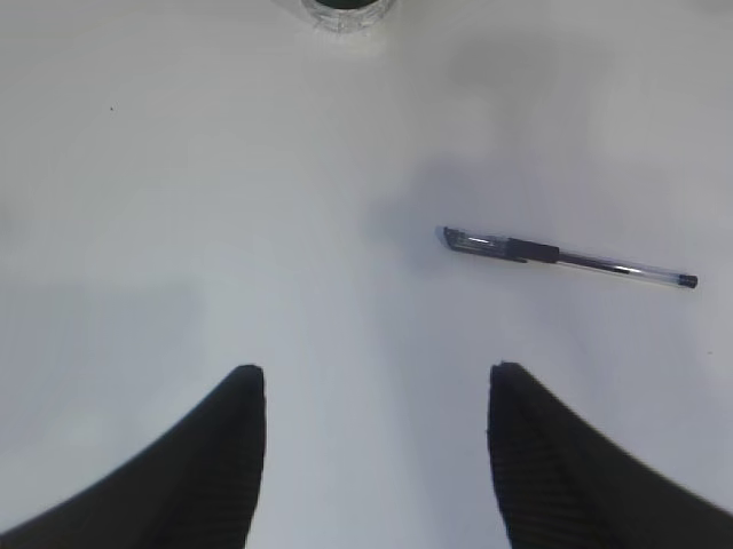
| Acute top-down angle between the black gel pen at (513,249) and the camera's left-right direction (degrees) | 10 |
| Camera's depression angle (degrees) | 79 |
